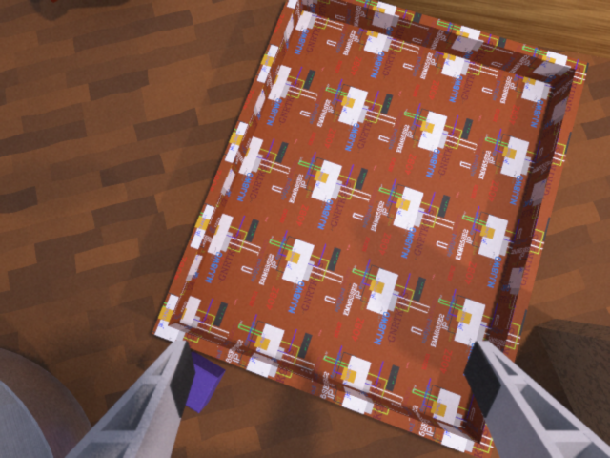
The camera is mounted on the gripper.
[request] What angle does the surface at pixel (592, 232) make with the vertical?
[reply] 90°
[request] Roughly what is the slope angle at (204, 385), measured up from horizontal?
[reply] 0°
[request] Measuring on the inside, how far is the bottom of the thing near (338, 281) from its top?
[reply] 24 millimeters
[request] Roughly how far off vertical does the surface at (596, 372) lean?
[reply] 0°
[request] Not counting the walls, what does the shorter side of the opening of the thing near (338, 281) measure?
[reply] 237 millimeters
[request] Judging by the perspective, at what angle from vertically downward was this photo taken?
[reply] 9°
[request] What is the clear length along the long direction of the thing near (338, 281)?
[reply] 299 millimeters
